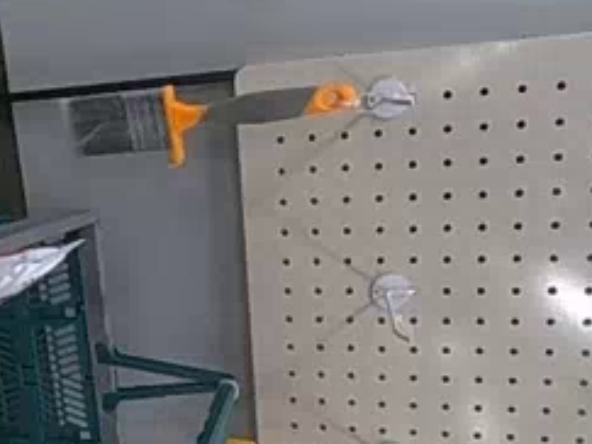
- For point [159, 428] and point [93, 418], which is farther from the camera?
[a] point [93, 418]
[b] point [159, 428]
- b
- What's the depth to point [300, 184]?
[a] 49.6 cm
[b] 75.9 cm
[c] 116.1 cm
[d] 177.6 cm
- a
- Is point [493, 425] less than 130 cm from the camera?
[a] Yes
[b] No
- a
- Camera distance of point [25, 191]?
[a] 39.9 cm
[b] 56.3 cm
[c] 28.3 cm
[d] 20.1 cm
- b
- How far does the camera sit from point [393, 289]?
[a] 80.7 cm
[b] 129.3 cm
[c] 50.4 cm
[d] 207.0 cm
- c
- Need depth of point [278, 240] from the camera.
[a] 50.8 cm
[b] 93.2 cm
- a
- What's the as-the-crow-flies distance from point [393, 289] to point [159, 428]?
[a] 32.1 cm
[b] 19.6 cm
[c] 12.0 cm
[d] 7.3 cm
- a
